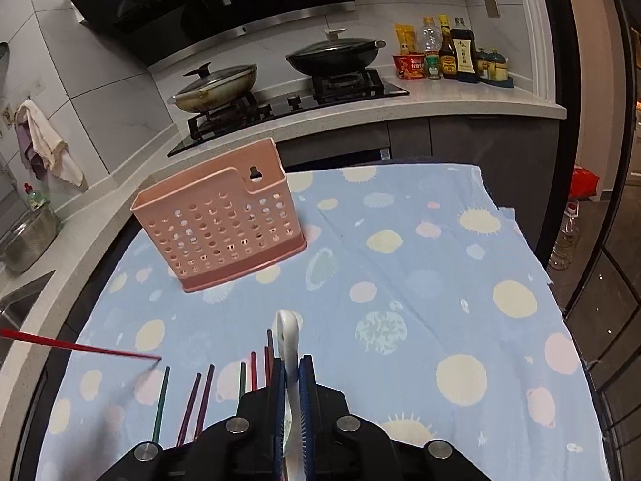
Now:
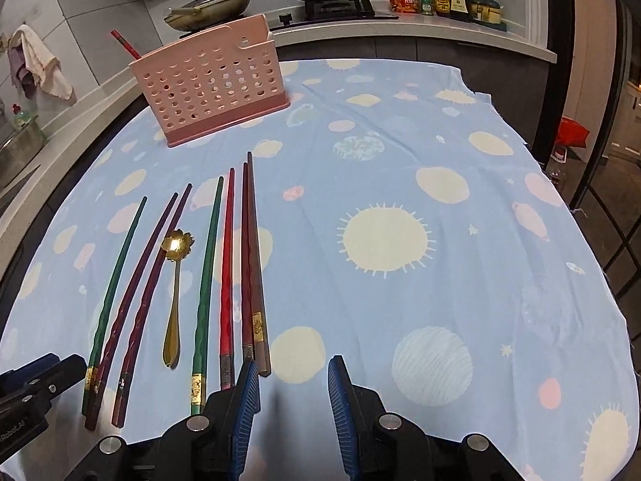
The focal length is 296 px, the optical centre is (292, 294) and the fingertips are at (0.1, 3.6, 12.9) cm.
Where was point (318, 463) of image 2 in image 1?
out of view
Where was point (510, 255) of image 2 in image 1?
[513, 456]
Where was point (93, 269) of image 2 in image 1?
[128, 437]
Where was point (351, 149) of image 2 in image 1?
[374, 336]
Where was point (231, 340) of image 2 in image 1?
out of view
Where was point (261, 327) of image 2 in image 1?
out of view
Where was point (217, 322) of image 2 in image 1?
out of view
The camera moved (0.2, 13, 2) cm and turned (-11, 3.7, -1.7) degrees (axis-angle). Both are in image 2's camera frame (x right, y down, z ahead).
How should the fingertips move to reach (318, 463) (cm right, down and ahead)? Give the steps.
In image 1: out of view, so can't triangulate
Depth ≈ 13.4 cm
Right of the camera ≈ 1.3 cm
Down from the camera ≈ 8.7 cm
Offset = (right, down, depth) − fingertips = (1.3, 8.7, 13.4) − (0.1, 3.6, 12.9) = (1.2, 5.1, 0.5) cm
Between the fingers? no
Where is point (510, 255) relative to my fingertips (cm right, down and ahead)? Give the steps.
In image 1: (513, 456)
Lens distortion: too large to triangulate
Depth ≈ 17.1 cm
Right of the camera ≈ 15.9 cm
Down from the camera ≈ -2.9 cm
Offset = (right, down, depth) − fingertips = (15.9, -2.9, 17.1) − (0.1, 3.6, 12.9) = (15.8, -6.5, 4.2) cm
Between the fingers? no
